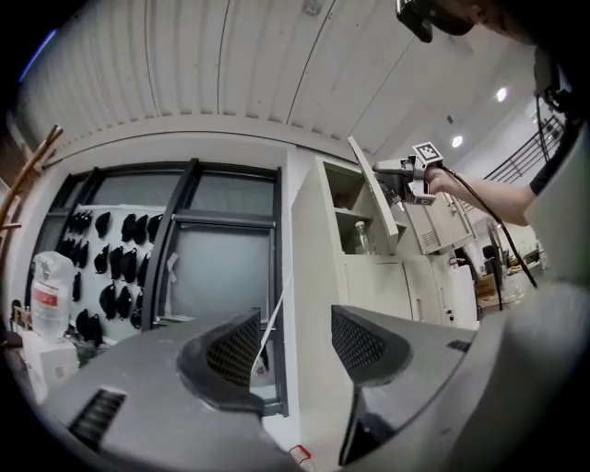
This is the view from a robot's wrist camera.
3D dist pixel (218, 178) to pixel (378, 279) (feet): 5.5
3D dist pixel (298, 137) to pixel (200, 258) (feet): 4.8
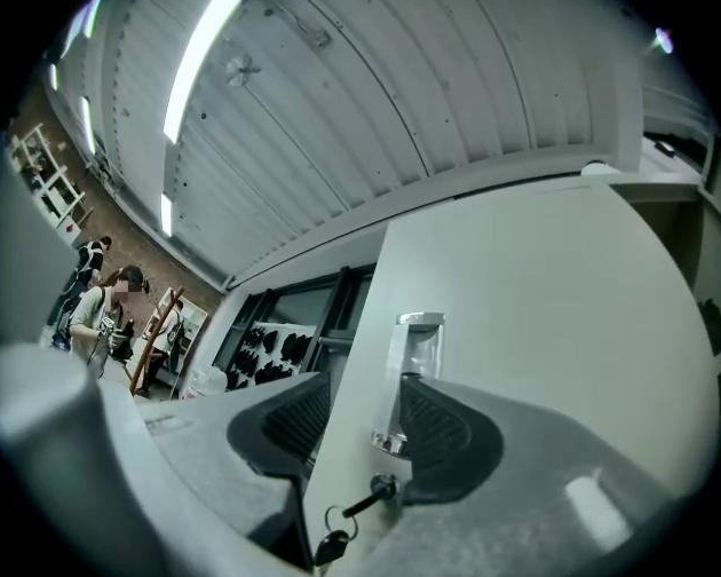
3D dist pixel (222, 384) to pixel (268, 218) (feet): 5.6
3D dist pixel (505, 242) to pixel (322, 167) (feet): 4.8
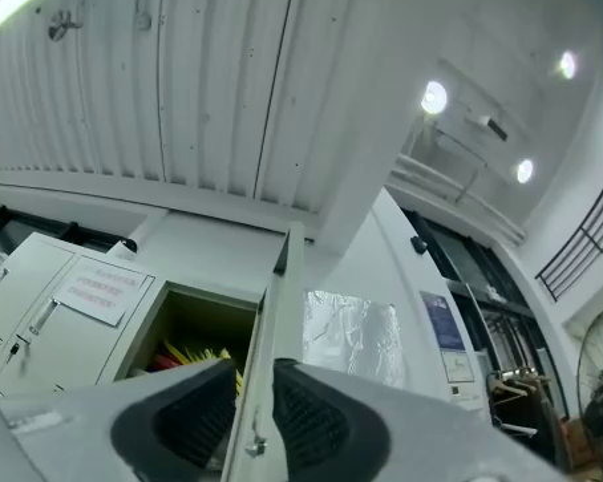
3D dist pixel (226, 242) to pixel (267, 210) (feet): 1.3
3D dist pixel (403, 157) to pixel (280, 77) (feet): 10.2
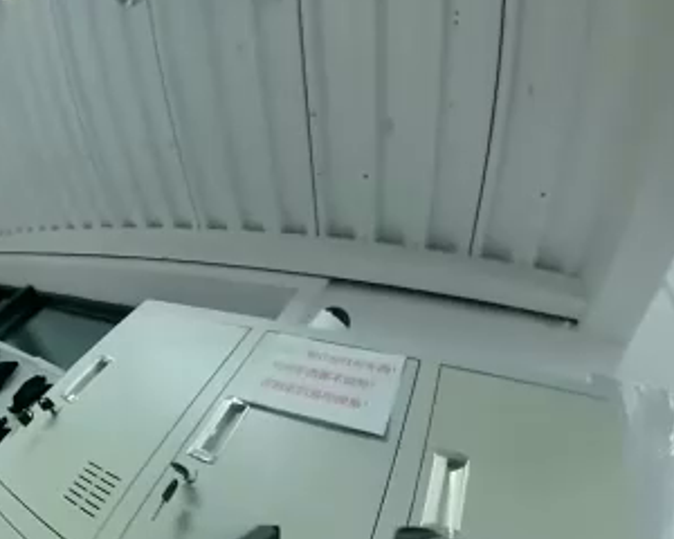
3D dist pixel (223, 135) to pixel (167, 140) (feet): 1.2
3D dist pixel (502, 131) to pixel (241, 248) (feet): 4.2
